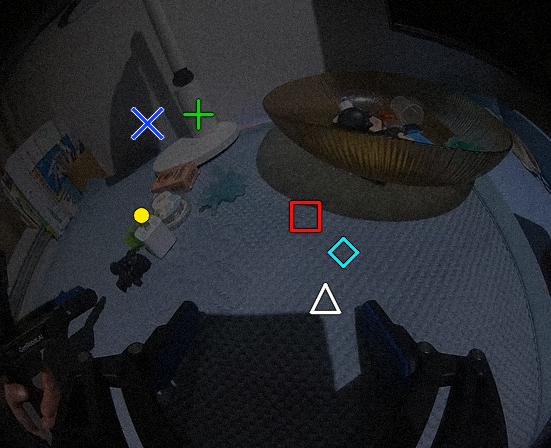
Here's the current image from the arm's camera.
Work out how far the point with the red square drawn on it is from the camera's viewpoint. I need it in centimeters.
17.0 centimetres

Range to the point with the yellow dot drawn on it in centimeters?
17.0 centimetres

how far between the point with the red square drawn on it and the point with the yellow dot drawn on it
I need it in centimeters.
15.1 centimetres

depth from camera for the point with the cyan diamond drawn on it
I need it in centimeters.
14.2 centimetres

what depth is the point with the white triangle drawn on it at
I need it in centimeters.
12.6 centimetres

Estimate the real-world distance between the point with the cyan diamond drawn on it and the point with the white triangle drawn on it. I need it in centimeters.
3.6 centimetres

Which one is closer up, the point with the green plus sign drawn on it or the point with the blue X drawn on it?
the point with the green plus sign drawn on it

